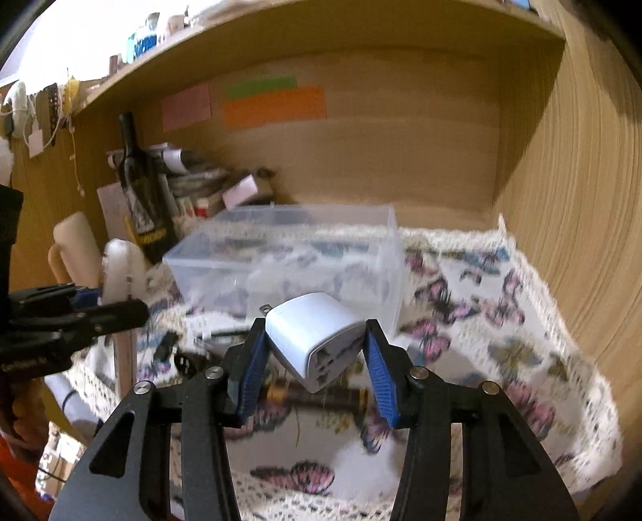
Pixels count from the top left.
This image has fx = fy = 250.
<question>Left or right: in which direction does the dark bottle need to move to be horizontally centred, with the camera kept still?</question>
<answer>Right</answer>
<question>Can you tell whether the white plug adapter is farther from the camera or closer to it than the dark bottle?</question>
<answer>Closer</answer>
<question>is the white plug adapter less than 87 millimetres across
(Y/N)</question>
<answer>Y</answer>
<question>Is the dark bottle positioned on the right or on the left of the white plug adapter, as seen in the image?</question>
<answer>Left</answer>
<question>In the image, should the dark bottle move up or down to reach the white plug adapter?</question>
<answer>Down</answer>
